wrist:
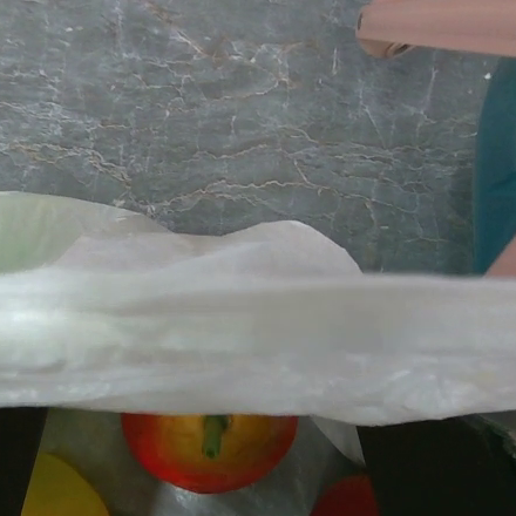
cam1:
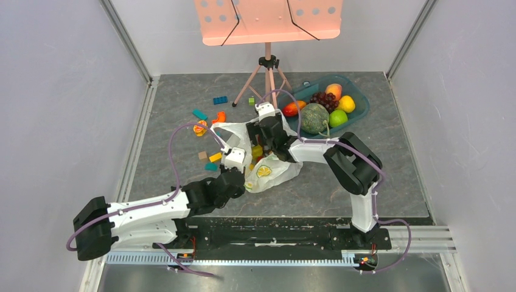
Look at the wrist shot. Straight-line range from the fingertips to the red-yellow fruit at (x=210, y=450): 3.1cm.
